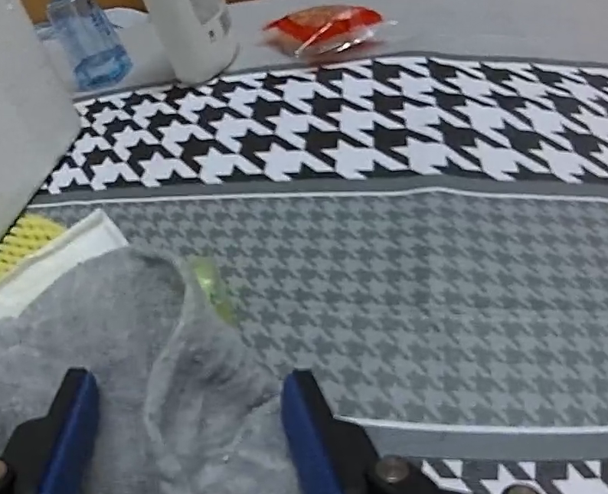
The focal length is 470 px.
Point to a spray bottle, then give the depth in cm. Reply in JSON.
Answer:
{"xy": [80, 28], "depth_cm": 31.8}

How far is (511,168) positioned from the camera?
0.21 m

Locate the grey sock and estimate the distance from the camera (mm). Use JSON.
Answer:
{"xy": [110, 389], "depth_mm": 109}

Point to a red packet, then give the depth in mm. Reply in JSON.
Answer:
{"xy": [325, 28], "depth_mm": 285}

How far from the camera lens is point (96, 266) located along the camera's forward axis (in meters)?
0.12

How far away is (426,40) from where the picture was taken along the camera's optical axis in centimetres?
29.9

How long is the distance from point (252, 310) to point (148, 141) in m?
0.15

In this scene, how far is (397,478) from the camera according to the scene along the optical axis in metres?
0.08

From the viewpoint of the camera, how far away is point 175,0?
10.44 inches

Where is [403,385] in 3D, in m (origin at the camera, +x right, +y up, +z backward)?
(0.034, -0.044, -0.147)

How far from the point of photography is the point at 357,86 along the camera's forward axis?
273 millimetres

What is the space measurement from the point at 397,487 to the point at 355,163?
0.17 metres

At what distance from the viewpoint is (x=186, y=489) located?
0.10 m

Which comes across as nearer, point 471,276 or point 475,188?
point 471,276

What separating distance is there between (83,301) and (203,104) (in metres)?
0.20

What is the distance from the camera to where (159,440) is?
101 millimetres

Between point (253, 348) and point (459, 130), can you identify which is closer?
point (253, 348)

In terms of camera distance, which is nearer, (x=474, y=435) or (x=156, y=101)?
(x=474, y=435)

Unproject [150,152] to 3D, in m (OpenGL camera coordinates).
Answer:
(-0.090, 0.057, -0.265)

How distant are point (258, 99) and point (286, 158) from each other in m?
0.07
